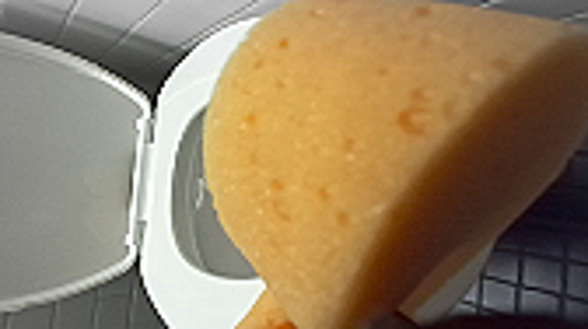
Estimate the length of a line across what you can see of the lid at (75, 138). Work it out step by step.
Actual size ≈ 35.4 cm
Endpoints: (75, 57), (75, 288)
Size in the image = 288 - 57 = 231 px
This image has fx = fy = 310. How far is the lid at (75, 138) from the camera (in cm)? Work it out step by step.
Depth = focal length × actual size / size in the image = 310 × 35.4 / 231 = 47.5 cm
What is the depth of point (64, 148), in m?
0.465
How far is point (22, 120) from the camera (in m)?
0.438
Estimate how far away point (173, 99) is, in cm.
48.4
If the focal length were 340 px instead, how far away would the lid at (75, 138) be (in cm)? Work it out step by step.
Depth = focal length × actual size / size in the image = 340 × 35.4 / 231 = 52.1 cm
